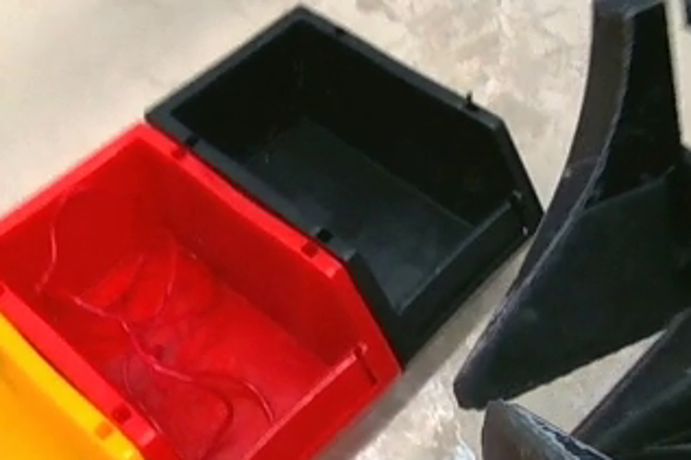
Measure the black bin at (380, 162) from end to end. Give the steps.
Actual size: about 18.1 cm
Edges: (244, 44), (487, 276)
Apparent size = sqrt((487 - 244)^2 + (276 - 44)^2) = 336 px
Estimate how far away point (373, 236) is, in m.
0.486
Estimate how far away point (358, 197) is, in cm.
50.3
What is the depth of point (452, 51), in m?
0.571
